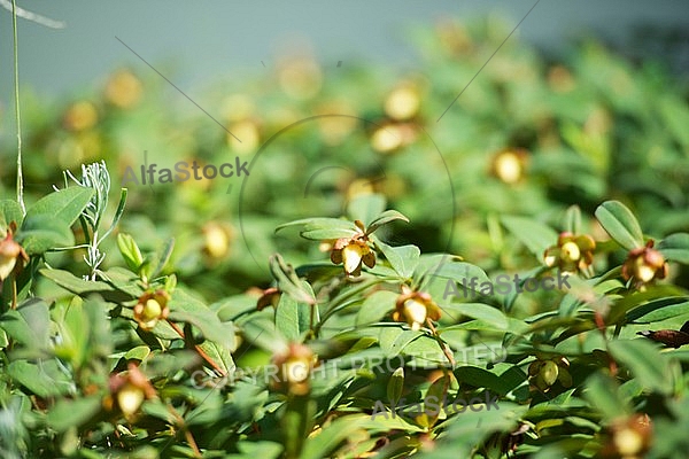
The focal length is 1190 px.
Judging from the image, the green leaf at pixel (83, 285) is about 4.6 cm long.
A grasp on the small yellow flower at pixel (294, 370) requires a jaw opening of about 2.3 cm.
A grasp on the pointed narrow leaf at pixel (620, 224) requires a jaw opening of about 1.7 cm.
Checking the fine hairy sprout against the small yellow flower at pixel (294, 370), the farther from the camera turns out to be the fine hairy sprout.
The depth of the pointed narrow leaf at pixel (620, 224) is 62.5 cm.
